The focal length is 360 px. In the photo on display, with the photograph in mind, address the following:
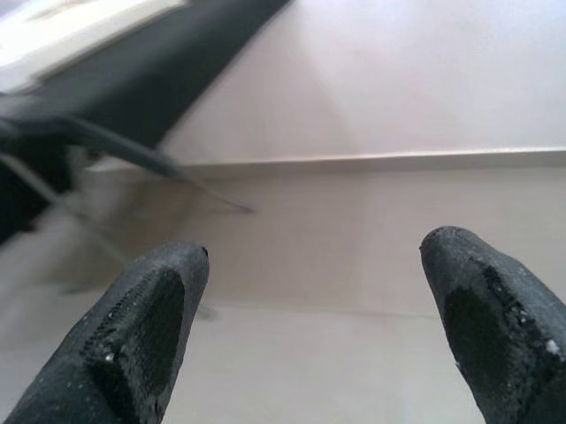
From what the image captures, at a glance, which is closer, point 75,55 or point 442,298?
point 442,298

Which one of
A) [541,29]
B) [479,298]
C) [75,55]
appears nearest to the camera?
[479,298]

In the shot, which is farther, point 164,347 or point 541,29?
point 541,29

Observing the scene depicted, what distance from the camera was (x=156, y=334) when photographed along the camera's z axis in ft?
0.228

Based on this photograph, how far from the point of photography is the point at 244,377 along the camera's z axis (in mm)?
852

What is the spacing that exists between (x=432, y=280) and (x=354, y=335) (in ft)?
2.768

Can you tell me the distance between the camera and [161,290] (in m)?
0.072

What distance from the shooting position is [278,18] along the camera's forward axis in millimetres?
1023

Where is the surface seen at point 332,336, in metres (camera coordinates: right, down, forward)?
(0.122, 0.317, 0.879)

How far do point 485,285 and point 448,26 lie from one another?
110.2 centimetres

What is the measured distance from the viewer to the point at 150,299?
6.9 cm

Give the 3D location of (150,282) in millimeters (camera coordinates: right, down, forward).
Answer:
(-26, 15, 72)

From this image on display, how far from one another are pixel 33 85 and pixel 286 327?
2.388 feet

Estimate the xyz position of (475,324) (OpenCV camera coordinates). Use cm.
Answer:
(3.8, 2.3, 7.1)

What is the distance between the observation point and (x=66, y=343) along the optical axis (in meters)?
0.062

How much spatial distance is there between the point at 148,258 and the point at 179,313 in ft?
0.047

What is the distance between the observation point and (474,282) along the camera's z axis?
73 millimetres

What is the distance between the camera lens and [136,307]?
0.066 meters

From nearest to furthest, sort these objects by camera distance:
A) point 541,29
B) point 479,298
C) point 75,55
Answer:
point 479,298 < point 75,55 < point 541,29

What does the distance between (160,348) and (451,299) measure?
0.209ft

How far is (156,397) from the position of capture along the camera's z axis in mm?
69

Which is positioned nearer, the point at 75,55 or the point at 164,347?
the point at 164,347
